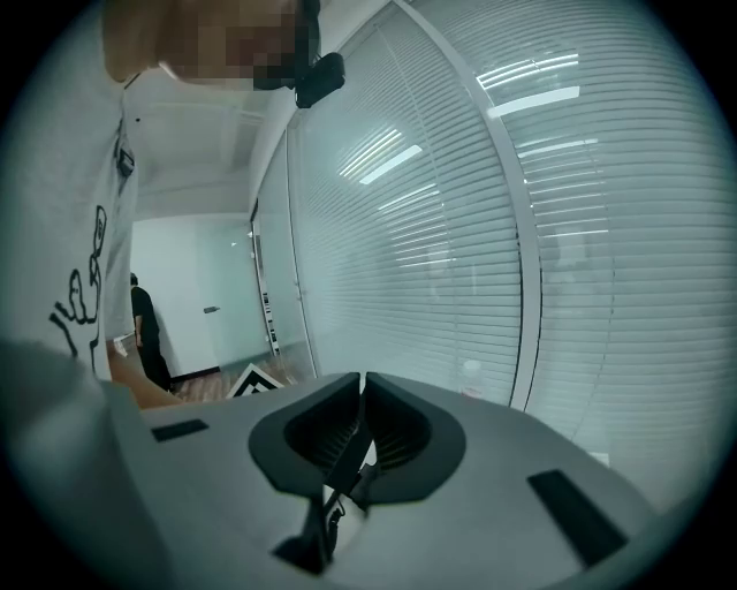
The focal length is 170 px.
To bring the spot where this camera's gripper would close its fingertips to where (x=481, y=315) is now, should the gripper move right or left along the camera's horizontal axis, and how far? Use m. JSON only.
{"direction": "right", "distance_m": 0.260}

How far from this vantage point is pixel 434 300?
0.434 m

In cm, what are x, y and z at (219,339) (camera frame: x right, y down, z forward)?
(-225.1, 70.3, 209.3)

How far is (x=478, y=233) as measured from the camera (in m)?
0.327

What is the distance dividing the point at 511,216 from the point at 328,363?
3.300ft

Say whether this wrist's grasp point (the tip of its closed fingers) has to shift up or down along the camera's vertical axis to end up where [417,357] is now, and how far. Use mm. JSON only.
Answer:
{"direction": "down", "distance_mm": 145}

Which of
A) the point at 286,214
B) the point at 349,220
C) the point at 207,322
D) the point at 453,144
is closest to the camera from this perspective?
the point at 453,144

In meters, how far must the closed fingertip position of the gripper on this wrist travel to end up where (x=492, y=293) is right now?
0.352

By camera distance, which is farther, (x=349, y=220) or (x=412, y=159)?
(x=349, y=220)

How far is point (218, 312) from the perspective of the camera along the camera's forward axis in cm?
210.8

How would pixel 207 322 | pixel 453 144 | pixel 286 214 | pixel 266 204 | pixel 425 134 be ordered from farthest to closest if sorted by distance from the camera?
pixel 207 322 > pixel 266 204 > pixel 286 214 > pixel 425 134 > pixel 453 144

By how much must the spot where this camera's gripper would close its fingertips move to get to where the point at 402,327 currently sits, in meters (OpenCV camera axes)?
(0.109, 0.056, 0.419)

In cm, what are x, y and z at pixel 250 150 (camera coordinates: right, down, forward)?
(-200.2, -239.9, 209.8)

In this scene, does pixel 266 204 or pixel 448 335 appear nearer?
pixel 448 335

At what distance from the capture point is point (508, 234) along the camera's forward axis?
0.928 ft

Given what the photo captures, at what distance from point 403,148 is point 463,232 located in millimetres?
305

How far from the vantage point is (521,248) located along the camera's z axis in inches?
9.55

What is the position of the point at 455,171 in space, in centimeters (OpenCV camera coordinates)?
(19.9, -28.1, 33.0)

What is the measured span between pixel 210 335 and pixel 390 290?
9.490 ft

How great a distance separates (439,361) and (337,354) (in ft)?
1.785

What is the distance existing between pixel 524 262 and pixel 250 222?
3.373 metres

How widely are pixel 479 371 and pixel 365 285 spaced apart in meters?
0.438

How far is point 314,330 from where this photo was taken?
0.988 metres

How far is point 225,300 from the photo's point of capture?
2.193 metres

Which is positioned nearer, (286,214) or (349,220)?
(349,220)

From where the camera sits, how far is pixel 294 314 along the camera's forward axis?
1196 mm

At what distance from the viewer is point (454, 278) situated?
38.7cm
